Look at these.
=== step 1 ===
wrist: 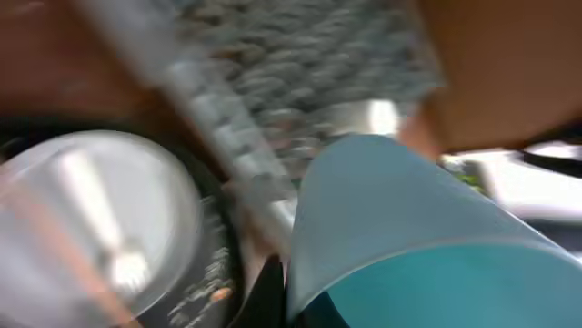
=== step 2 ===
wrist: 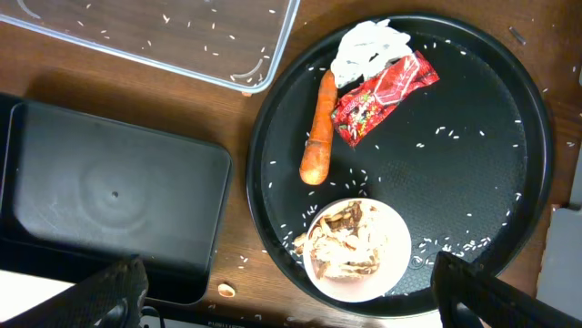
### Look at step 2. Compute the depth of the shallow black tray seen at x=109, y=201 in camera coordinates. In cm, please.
The shallow black tray seen at x=109, y=201 has a depth from the camera of 35.0 centimeters.

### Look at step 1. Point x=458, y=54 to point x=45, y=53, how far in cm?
The vector from point x=458, y=54 to point x=45, y=53 has a length of 73.7 centimeters.

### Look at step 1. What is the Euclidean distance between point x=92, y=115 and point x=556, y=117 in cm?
Going straight from point x=92, y=115 to point x=556, y=117 covers 81.9 centimeters.

